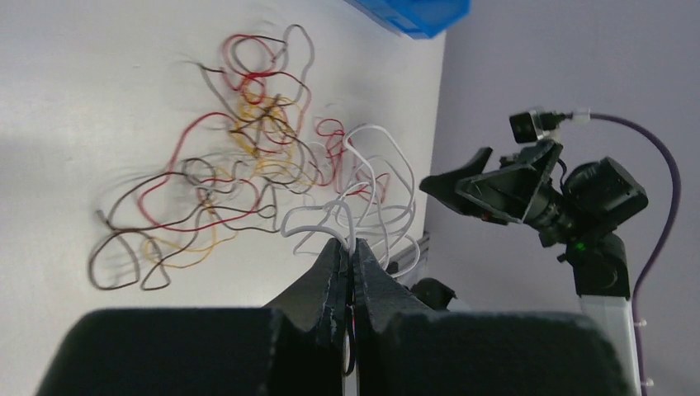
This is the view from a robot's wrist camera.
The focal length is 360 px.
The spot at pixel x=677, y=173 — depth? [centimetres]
66.4 centimetres.
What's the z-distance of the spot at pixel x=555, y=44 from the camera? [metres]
0.733 metres.
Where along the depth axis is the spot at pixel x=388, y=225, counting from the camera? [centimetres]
71.1 centimetres.
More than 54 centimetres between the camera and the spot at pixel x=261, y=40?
Nope.
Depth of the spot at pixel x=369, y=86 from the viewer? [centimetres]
56.1 centimetres.
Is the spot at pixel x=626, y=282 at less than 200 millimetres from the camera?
Nope.
